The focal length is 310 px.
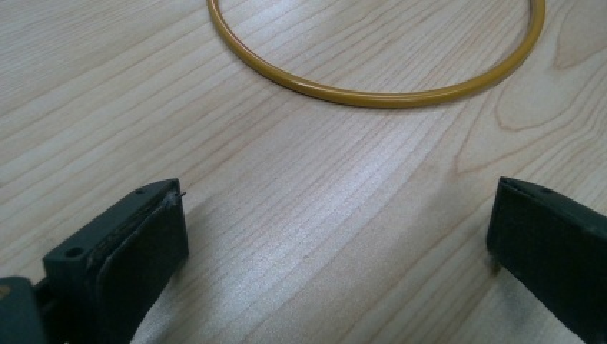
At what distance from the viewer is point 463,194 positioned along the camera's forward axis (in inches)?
4.11

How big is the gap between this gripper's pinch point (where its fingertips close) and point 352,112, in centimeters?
3.2

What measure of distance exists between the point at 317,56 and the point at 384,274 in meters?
0.09

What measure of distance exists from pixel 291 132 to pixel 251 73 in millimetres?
34

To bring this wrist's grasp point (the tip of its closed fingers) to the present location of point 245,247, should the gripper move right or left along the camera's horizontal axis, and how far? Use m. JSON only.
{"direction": "left", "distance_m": 0.028}

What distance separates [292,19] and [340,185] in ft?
0.28

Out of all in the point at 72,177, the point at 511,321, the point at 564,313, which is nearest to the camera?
the point at 564,313

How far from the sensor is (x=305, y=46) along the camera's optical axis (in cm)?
13.5

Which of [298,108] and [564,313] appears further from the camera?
[298,108]

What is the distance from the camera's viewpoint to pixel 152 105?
4.84 inches

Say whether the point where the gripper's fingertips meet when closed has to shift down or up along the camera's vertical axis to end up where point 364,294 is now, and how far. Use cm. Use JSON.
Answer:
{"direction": "down", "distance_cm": 2.8}

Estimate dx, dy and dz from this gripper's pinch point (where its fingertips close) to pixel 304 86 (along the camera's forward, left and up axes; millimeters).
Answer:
(7, 9, 41)

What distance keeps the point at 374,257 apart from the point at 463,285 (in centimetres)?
2.7

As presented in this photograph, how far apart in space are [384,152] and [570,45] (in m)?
0.10

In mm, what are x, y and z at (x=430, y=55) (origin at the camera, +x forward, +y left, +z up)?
(132, -54, 50)

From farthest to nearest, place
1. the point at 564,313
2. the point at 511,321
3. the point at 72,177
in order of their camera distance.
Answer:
the point at 72,177
the point at 511,321
the point at 564,313

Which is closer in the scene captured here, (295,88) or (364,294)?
(364,294)

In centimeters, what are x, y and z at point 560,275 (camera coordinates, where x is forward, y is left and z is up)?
(6.3, -5.3, -2.1)

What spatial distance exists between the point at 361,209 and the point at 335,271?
22 mm

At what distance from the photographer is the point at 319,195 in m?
0.10

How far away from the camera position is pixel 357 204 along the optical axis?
103mm

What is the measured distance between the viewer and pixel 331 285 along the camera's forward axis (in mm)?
92

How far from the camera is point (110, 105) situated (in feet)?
0.40

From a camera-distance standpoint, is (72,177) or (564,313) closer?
(564,313)

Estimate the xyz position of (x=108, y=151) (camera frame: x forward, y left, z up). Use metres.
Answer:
(0.114, 0.072, 0.008)

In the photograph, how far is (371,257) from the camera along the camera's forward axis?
0.314 feet

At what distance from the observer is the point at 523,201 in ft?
0.23
